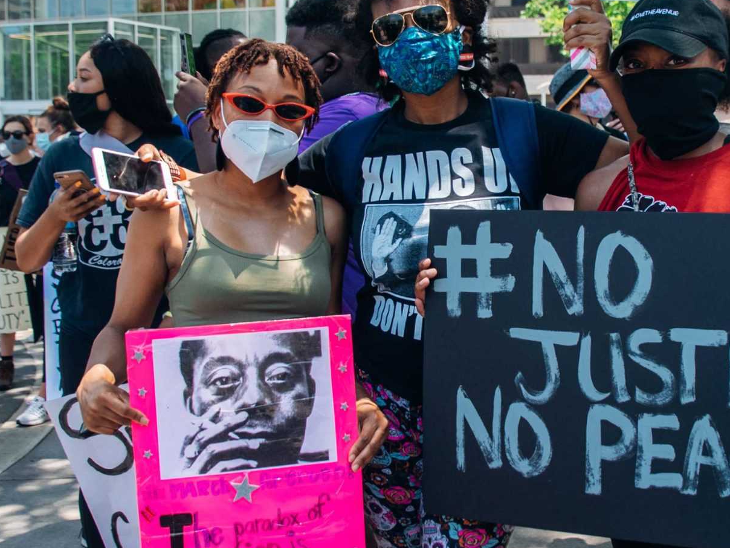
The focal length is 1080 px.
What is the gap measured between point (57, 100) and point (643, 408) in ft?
29.9

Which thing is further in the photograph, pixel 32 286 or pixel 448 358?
pixel 32 286

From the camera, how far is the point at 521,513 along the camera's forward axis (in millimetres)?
2347

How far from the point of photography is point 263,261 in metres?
2.64

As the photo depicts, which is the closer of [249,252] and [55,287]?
[249,252]

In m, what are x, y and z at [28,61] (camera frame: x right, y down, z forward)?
(-7.72, -4.94, 26.08)

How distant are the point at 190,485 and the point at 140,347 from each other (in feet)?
1.07

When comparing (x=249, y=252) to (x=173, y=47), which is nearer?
(x=249, y=252)

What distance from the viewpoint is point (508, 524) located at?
2443 mm

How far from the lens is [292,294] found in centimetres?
264

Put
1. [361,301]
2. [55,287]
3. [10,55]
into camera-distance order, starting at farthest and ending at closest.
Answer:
[10,55] > [55,287] > [361,301]

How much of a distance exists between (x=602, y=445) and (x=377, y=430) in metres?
0.53

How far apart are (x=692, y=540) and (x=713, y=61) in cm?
104

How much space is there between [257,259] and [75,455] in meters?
1.35

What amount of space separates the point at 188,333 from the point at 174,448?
26 centimetres

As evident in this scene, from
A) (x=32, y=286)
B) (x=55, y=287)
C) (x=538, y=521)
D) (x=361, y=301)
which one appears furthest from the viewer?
(x=32, y=286)

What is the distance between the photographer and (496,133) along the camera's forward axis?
2738 millimetres

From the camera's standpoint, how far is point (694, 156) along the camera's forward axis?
2406 mm

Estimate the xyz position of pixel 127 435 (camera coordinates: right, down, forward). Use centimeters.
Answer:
(-75, 52, 363)

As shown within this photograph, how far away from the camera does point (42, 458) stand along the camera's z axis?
685cm

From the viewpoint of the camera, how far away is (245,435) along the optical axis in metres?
2.45

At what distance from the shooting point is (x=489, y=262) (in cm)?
237

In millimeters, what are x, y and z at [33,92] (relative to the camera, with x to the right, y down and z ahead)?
(-7706, -4285, 26464)
